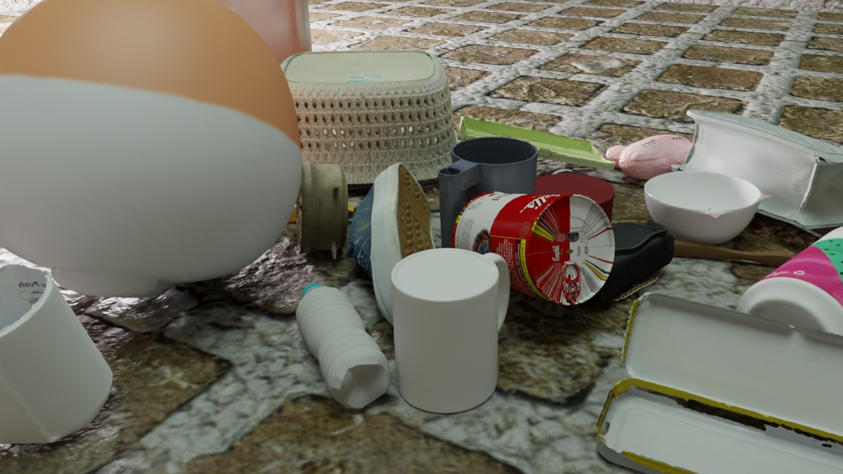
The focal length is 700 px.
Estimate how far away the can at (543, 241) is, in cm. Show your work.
Opposite edges: (452, 246), (615, 246)
Physical span ≈ 13.6 cm
Span in pixels = 615 - 452 = 163 px
Distance from the camera = focal length × physical span / span in pixels = 700 × 13.6 / 163 = 58.4 cm
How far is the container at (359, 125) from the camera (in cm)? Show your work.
Opposite edges: (296, 113), (452, 113)
Physical span ≈ 19.6 cm
Span in pixels = 452 - 296 = 156 px
Distance from the camera = focal length × physical span / span in pixels = 700 × 19.6 / 156 = 87.9 cm
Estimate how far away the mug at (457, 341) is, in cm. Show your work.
Opposite edges: (450, 248), (450, 414)
Physical span ≈ 12.1 cm
Span in pixels = 414 - 248 = 166 px
Distance from the camera = focal length × physical span / span in pixels = 700 × 12.1 / 166 = 51.0 cm
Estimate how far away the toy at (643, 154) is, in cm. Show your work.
Opposite edges: (609, 160), (688, 139)
Physical span ≈ 10.5 cm
Span in pixels = √((688 - 609)² + (160 - 139)²) = 82 px
Distance from the camera = focal length × physical span / span in pixels = 700 × 10.5 / 82 = 89.6 cm
